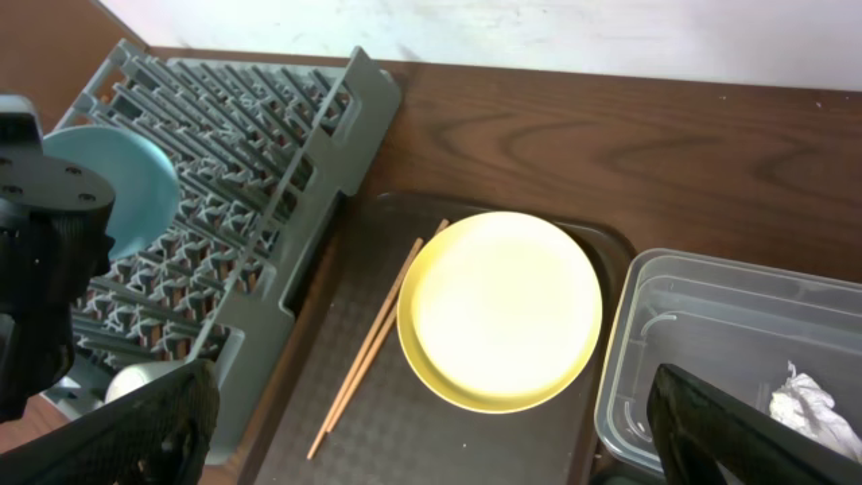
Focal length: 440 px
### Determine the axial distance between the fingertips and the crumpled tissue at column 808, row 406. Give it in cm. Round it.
Approximately 15 centimetres

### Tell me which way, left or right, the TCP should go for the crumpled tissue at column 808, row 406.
Right

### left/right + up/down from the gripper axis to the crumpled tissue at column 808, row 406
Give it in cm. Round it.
Right: 26 centimetres, down: 15 centimetres

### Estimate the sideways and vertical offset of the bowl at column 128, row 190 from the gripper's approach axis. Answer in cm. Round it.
Left: 25 centimetres, down: 4 centimetres

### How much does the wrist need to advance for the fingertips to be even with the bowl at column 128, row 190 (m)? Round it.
Approximately 0.27 metres

